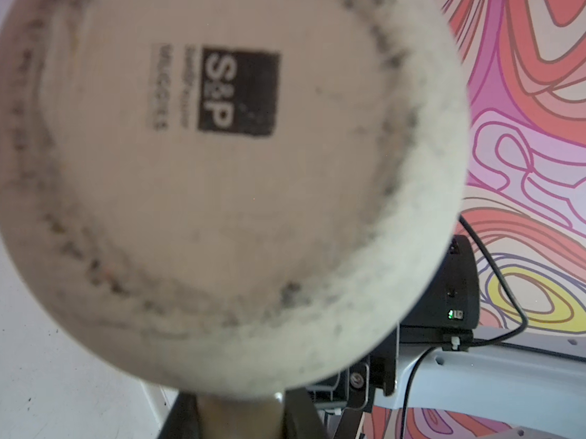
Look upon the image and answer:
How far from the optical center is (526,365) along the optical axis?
0.293 metres

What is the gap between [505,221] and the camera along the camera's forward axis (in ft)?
2.100

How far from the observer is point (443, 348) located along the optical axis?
28.1cm

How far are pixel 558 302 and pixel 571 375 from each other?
16.73 inches

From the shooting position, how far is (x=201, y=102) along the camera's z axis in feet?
0.158

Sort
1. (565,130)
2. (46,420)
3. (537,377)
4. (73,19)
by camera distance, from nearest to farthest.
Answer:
1. (73,19)
2. (46,420)
3. (537,377)
4. (565,130)

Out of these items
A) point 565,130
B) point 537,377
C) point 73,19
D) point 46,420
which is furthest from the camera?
point 565,130

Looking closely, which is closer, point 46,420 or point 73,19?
point 73,19

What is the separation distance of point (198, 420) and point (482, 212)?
66.0 centimetres

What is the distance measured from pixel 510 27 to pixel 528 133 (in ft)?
0.507

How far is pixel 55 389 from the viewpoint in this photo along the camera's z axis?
0.232m

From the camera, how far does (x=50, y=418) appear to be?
8.95 inches

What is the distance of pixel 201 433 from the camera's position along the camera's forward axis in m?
0.076

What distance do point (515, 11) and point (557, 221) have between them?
0.309 meters

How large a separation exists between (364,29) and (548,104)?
2.174 feet

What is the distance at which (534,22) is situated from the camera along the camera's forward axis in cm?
56.0

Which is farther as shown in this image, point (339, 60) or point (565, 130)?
point (565, 130)

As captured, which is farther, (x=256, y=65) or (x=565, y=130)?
(x=565, y=130)

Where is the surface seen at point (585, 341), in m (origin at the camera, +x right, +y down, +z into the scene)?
(0.218, 0.084, 0.314)

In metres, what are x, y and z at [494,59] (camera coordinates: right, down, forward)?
(0.309, -0.238, 0.584)

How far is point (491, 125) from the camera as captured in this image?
609 mm

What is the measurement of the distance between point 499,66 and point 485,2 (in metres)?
0.094

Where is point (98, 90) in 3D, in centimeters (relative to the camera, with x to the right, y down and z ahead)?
(-2.8, -1.8, 4.7)
